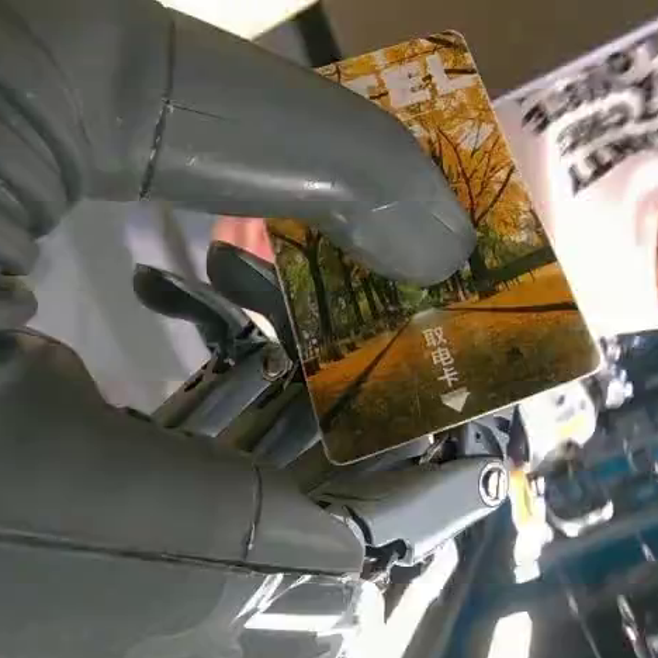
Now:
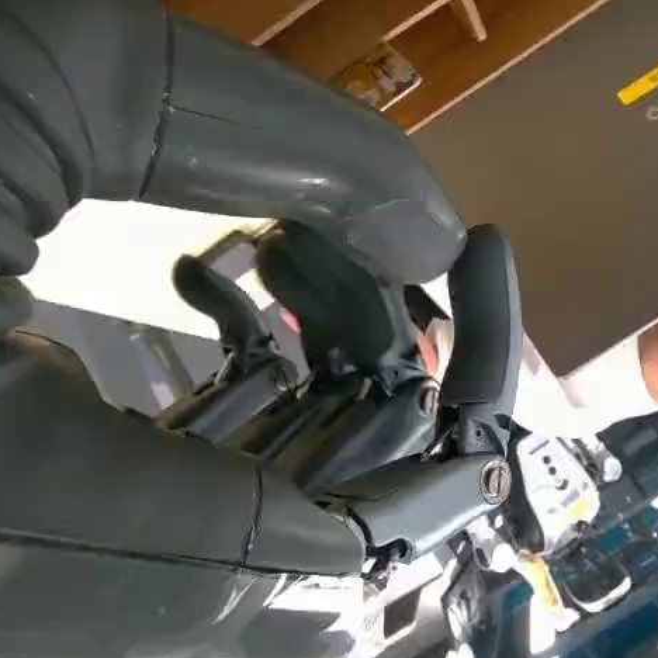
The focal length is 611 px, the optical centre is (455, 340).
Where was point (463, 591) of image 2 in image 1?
hidden
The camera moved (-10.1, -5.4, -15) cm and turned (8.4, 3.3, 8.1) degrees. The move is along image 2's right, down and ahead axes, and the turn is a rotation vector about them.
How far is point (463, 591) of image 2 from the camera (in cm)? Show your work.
Same point in image 1: hidden, so can't triangulate
Estimated depth ~ 456.3 cm
